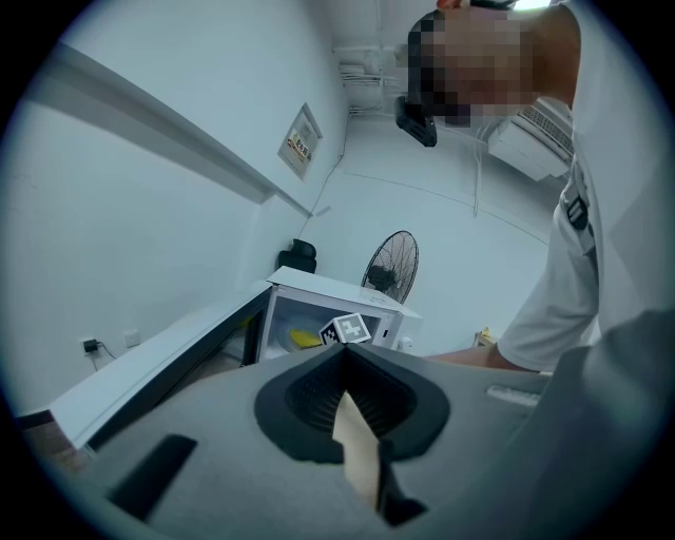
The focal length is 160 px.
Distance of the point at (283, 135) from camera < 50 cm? no
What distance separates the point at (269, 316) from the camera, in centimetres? The range from the camera to the point at (269, 316) is 35 cm.
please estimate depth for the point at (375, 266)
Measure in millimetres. Relative to the camera, the point at (375, 266) sits at a depth of 1209 mm.
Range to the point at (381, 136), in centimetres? The z-distance from the camera to the point at (381, 136) is 165 cm.
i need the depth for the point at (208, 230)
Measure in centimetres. Along the camera's viewing axis, the point at (208, 230) is 82 cm out.
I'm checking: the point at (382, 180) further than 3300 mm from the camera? no
